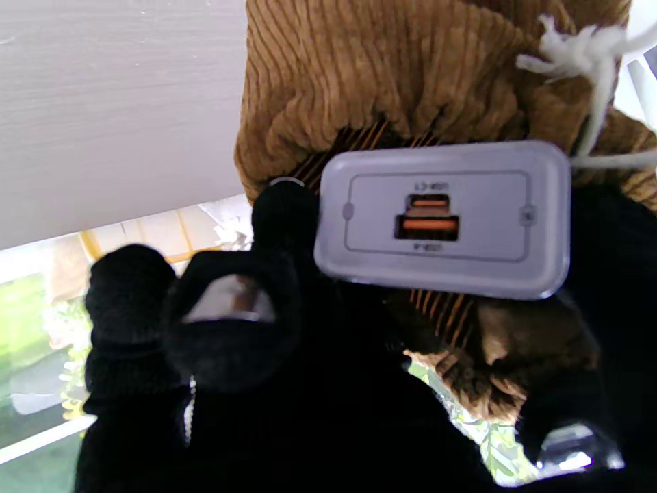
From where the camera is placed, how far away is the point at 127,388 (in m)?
0.086

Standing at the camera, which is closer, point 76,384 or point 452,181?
point 452,181

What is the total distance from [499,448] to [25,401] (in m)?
0.667

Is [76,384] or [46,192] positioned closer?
[46,192]

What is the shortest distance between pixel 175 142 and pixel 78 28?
0.146 metres

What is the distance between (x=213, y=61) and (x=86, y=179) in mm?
174

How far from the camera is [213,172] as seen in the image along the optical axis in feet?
1.414

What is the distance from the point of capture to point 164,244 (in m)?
0.480

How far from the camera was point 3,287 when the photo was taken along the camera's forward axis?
391mm

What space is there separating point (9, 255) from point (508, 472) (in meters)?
0.772

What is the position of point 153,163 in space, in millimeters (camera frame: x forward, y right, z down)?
(357, -173, -82)

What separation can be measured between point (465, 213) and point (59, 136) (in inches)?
12.25

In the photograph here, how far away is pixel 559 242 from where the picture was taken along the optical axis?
0.067 m

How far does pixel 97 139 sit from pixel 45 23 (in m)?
0.115

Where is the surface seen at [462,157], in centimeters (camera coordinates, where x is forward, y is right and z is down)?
(7.2, 2.5, -1.7)

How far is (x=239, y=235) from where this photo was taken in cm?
52.8

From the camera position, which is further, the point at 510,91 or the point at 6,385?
the point at 6,385

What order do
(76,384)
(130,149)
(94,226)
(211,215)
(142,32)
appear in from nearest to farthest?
(142,32) < (130,149) < (76,384) < (94,226) < (211,215)

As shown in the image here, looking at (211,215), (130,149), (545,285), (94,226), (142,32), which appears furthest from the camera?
(211,215)

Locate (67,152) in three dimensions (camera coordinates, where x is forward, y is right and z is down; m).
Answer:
(0.287, -0.212, -0.077)

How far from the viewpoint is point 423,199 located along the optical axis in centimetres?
7.4

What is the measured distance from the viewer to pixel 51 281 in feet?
1.347

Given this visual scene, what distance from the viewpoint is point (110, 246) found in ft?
1.486
